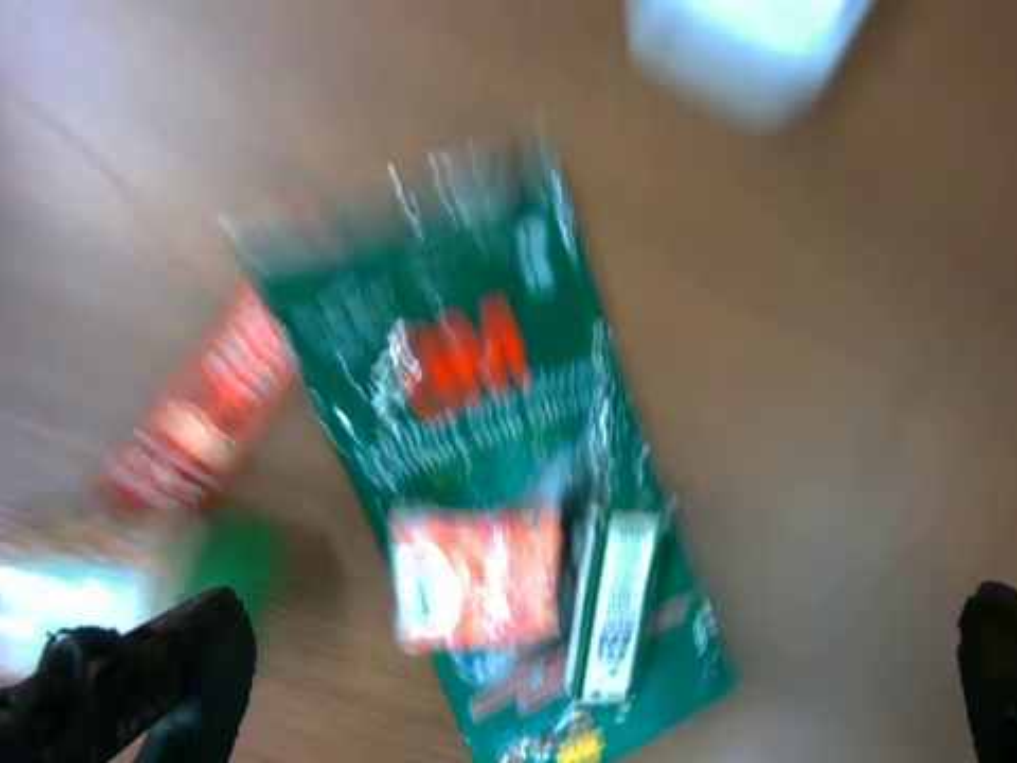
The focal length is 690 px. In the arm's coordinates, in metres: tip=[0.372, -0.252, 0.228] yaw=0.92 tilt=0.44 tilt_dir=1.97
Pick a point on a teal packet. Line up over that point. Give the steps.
Teal packet: pixel (422, 276)
Spot straight below the gripper: (494, 416)
Error right in the picture ≈ -0.031 m
Error up in the picture ≈ 0.063 m
Picture right, in the arm's axes = (cos(yaw), sin(yaw)) = (cos(0.92), sin(0.92)) = (0.606, 0.796)
Picture up, in the arm's axes = (-sin(yaw), cos(yaw)) = (-0.796, 0.606)
Move = error right · picture right + error up · picture up = -0.031 · (0.606, 0.796) + 0.063 · (-0.796, 0.606) = (-0.069, 0.014) m
New position = tip + move = (0.372, -0.252) + (-0.069, 0.014) = (0.303, -0.238) m
Length of the move = √((-0.069)² + 0.014²) = 0.070 m
Already lined up (within 0.02 m)? 0.070 ≥ 0.02, so no
